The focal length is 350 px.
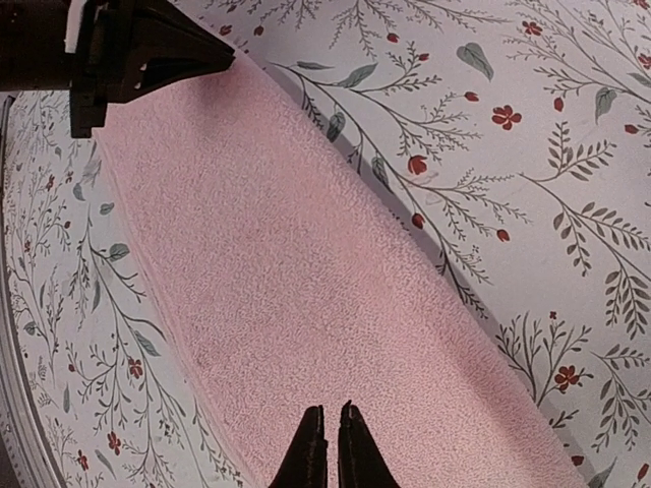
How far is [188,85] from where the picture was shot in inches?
9.53

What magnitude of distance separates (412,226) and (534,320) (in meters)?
0.079

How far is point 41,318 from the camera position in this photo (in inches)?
10.13

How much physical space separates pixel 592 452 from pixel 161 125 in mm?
357

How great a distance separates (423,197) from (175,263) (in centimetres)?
15.8

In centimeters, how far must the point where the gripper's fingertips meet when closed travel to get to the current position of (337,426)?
7.6

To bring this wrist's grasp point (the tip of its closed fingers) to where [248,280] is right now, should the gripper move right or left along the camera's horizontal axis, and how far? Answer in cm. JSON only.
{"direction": "left", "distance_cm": 4.5}

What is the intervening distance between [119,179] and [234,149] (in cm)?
12.2

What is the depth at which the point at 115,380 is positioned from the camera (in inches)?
8.33

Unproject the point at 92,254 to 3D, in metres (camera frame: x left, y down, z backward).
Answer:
(0.196, 0.011, -0.244)

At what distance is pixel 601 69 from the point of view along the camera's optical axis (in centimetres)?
15.4

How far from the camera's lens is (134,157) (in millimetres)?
249

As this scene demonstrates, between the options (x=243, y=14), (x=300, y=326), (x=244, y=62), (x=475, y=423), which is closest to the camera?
(x=475, y=423)

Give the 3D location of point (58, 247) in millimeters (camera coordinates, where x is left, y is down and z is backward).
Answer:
(258, 6, -265)

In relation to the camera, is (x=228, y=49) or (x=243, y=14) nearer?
(x=228, y=49)

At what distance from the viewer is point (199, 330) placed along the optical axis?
195 mm

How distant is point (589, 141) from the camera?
0.495 feet

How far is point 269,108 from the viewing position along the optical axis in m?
0.203

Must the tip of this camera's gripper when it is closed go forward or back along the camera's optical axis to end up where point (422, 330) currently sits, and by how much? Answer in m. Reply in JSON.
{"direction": "forward", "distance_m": 0.061}

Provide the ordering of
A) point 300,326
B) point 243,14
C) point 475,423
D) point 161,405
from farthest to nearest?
1. point 243,14
2. point 161,405
3. point 300,326
4. point 475,423

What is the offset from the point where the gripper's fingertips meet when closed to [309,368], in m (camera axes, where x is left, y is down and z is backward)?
(0.010, 0.012, -0.075)

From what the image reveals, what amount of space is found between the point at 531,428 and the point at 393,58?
223 millimetres

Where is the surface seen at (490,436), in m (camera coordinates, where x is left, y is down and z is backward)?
(-0.078, 0.092, -0.134)

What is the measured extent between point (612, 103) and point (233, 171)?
24.1cm

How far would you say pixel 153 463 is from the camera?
18.9 cm

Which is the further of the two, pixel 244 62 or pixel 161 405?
pixel 244 62
